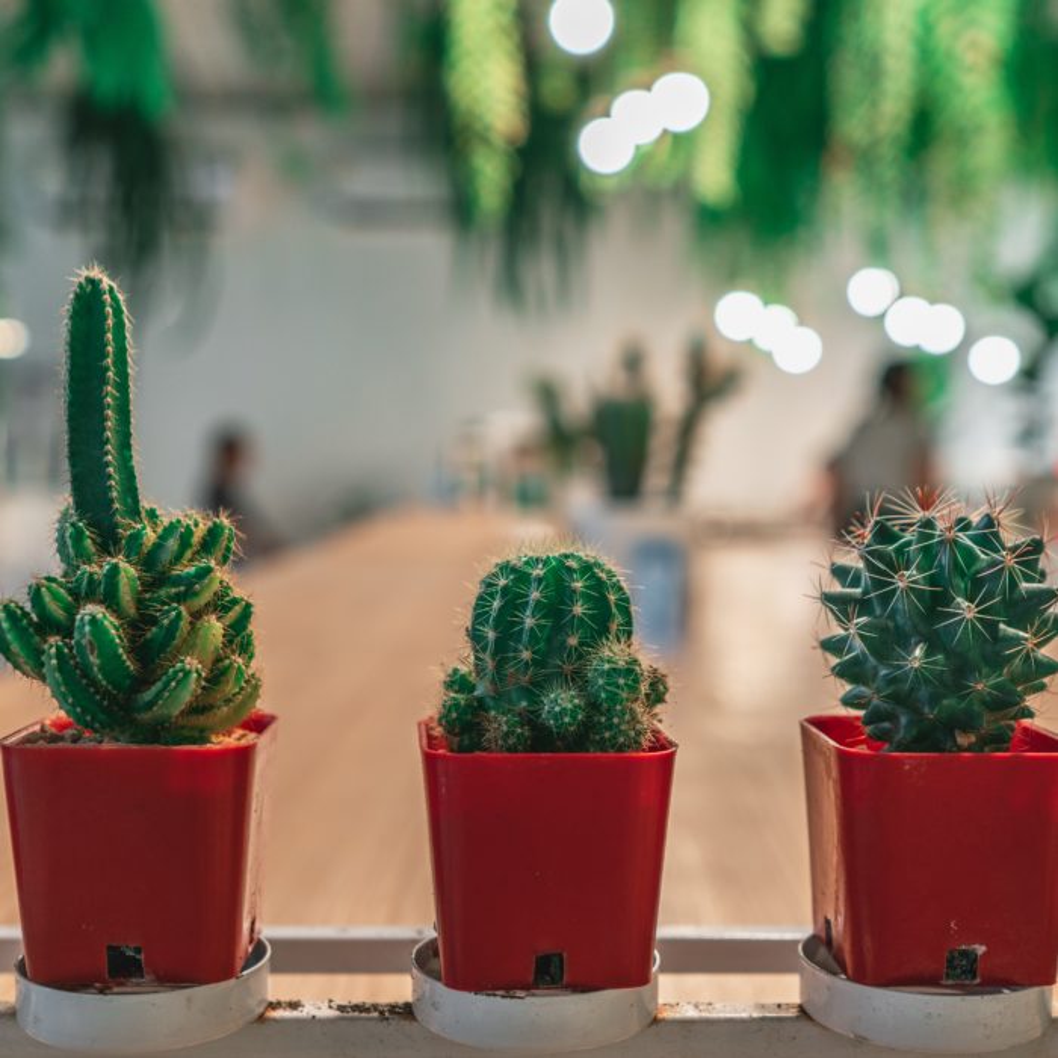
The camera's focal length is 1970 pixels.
> What's the range from the camera to the red plastic pot at (546, 863)?
Estimated at 54cm.
> Where along the depth axis is the point at (599, 875), counting from the camera?
The camera is 54cm from the point at (599, 875).
> Q: distance between the red plastic pot at (546, 863) and the cactus at (552, 664)?
5cm
> Give the depth of the point at (195, 709) relative to the camera.
That's 54cm.
> Where along the depth axis is the barrel cactus with yellow spines at (942, 626), counting from the camera?
The depth is 54cm.
> Quick one: depth of the cactus at (552, 664)?
Estimated at 55cm.
